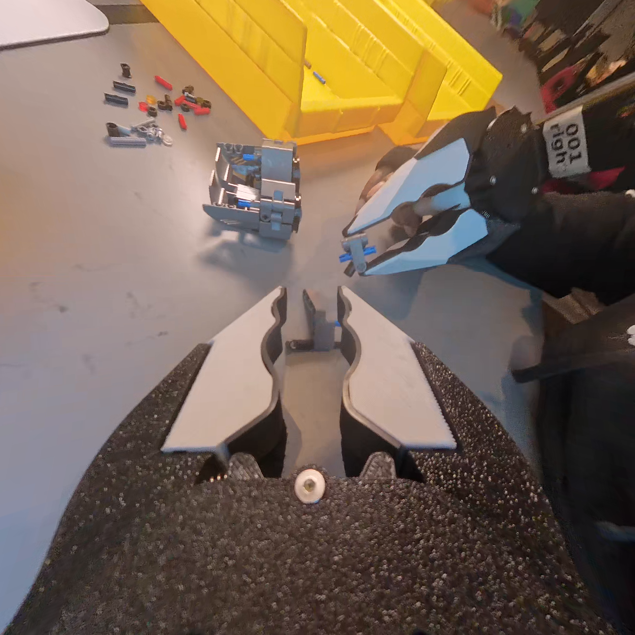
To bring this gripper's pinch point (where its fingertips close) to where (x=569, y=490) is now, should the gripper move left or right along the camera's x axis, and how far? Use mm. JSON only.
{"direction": "right", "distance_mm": 191}

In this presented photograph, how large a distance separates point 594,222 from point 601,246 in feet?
0.099

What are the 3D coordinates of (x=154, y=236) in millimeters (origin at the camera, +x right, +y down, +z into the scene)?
(-115, -57, 188)

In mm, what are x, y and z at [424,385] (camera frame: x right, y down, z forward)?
(32, 20, 79)

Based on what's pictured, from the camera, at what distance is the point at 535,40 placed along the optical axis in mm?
3006

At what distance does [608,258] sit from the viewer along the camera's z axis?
1.031 ft

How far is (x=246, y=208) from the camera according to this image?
0.197m

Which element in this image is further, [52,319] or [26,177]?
[26,177]

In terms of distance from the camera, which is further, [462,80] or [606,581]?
[462,80]

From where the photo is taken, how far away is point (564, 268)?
33.9 centimetres

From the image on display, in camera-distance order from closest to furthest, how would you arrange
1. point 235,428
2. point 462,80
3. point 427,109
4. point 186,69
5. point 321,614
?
point 321,614
point 235,428
point 186,69
point 427,109
point 462,80

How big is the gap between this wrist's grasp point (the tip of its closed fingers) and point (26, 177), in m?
0.202

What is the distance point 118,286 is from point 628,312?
0.415 m

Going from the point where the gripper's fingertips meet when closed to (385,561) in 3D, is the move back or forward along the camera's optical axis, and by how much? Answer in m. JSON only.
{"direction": "back", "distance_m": 0.110}

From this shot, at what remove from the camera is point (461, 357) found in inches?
9.97

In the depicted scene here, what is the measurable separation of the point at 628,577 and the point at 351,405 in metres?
0.235

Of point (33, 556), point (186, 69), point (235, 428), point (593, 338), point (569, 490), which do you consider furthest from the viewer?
point (186, 69)

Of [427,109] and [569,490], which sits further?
[427,109]

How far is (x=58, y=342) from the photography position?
14.0 cm

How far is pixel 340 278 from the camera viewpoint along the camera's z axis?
23.9 centimetres

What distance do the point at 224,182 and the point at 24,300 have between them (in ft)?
0.487

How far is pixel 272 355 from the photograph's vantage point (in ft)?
0.345

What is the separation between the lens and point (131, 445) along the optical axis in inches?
2.47

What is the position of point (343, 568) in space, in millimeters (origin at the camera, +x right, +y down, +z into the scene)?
(4, 40, 42)

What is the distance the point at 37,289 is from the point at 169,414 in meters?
0.144

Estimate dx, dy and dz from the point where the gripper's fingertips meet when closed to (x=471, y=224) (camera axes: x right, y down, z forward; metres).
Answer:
(0.110, -0.053, 0.039)

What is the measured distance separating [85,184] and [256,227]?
118mm
